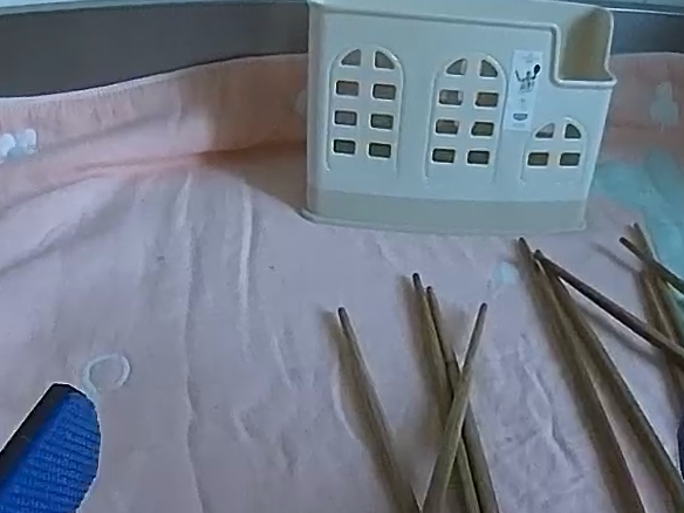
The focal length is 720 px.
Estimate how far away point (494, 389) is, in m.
0.340
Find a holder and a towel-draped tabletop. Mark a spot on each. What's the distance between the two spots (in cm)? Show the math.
Holder: at (453, 113), depth ≈ 43.4 cm
Towel-draped tabletop: at (149, 253), depth ≈ 41.7 cm
Difference in the image plane ≈ 20.2 cm
Depth difference = 43.4 - 41.7 = 1.7 cm
Total distance = √(difference in the image plane² + depth difference²) = √(20.2² + 1.7²) = 20.3 cm
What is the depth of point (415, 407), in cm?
32.6
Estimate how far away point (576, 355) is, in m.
0.359
